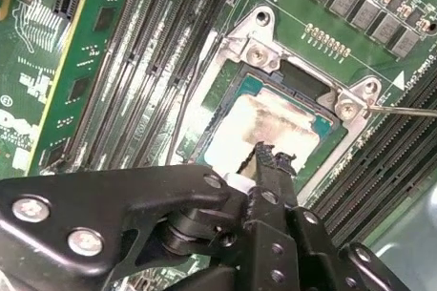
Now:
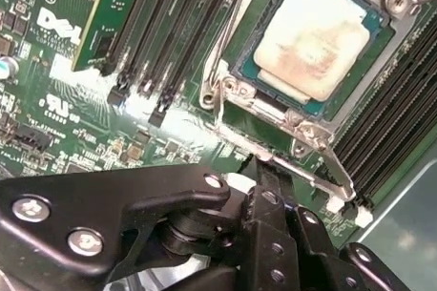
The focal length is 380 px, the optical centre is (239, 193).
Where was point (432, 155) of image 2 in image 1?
[388, 239]
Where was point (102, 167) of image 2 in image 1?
hidden
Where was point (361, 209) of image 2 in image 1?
hidden
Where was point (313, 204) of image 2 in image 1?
hidden
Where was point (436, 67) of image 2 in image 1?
[391, 162]
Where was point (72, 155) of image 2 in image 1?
hidden
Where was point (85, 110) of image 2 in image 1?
hidden
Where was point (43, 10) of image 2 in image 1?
[1, 111]
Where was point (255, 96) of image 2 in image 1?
hidden
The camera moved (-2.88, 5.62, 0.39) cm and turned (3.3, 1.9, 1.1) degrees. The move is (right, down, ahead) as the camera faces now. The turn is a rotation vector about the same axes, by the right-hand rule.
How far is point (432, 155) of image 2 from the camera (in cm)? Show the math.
In image 1: (388, 239)
Lens distortion: small
Without the rotation = (388, 239) rotated by (-3.3, -1.9, -1.1) degrees = (376, 258)
Disparity in y = 258 - 155 = 103 px
Pixels from centre = 258 - 193 = 65 px
Depth = (focal length * move down - pixels from centre * move ahead) / disparity = (380 * 5.62 - 65 * 0.39) / 103 = (2135.6 - 25.35) / 103 = 2110.25 / 103 = 20.5 cm
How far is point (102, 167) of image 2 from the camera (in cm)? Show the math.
In image 1: hidden, so can't triangulate
Depth by eye ~ 20.9 cm
